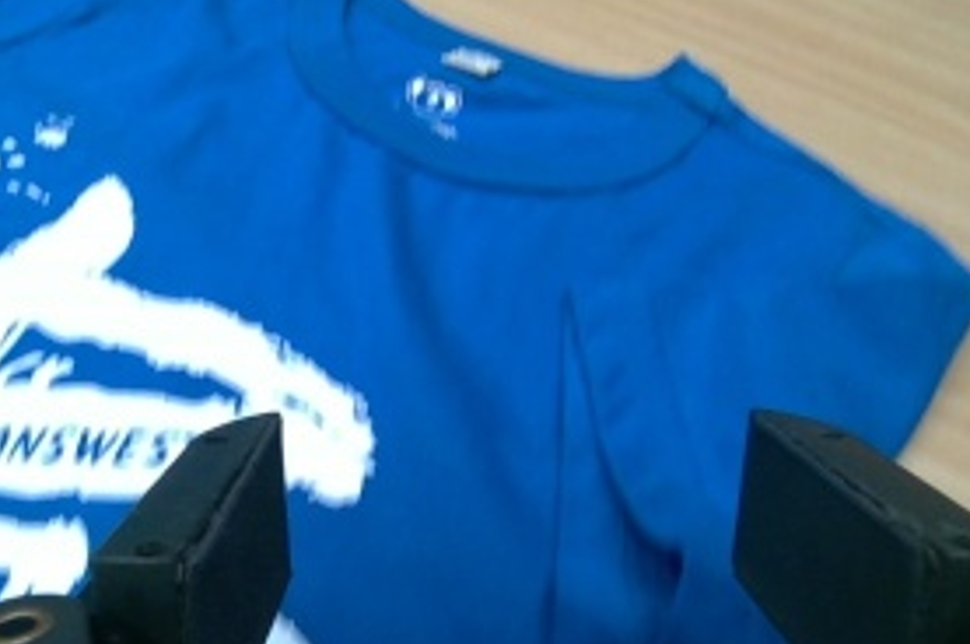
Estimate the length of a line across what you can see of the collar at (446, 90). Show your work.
True span ≈ 11.7 cm
Edges: (292, 52), (682, 150)
Span in pixels = sqrt((682 - 292)^2 + (150 - 52)^2) = 402 px
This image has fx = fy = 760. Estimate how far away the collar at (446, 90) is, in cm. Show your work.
Distance from the camera = focal length * true span / span in pixels = 760 * 11.7 / 402 = 22.1 cm
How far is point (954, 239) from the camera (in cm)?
19.6
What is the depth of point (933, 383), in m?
0.169
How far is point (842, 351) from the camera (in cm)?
17.3
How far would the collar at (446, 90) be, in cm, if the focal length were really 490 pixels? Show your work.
Distance from the camera = focal length * true span / span in pixels = 490 * 11.7 / 402 = 14.3 cm
